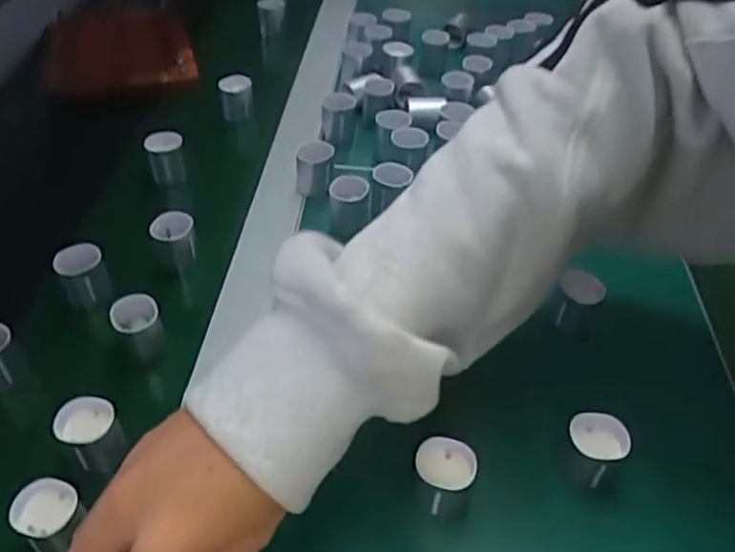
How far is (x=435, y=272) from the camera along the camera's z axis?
0.273 metres

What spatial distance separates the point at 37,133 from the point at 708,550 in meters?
0.696

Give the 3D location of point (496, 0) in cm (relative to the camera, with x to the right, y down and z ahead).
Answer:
(20.3, -43.3, 102.6)

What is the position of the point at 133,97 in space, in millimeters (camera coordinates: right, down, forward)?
(-242, -184, 675)

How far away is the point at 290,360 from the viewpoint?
264 millimetres

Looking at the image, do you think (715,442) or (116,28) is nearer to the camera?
(715,442)

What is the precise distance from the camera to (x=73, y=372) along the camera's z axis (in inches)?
28.38

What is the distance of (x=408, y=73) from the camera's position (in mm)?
641

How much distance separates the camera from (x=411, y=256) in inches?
10.87

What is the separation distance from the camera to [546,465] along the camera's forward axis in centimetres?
36.2

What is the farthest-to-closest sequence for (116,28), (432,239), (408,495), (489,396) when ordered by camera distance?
(116,28), (489,396), (408,495), (432,239)

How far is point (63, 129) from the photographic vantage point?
69.2cm

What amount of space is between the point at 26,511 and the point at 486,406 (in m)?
0.247

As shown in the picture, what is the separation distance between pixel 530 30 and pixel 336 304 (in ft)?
1.809

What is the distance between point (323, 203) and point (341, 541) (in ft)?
0.948

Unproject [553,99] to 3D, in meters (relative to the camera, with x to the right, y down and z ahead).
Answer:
(0.082, -0.078, 0.290)

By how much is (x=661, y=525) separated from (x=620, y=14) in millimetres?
259

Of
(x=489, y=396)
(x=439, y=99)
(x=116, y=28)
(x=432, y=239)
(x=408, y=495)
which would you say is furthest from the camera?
(x=116, y=28)

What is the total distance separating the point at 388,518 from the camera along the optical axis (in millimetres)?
336

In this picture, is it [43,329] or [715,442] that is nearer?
[715,442]

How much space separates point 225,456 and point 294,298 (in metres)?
0.066

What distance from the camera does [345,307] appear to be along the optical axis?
9.78 inches
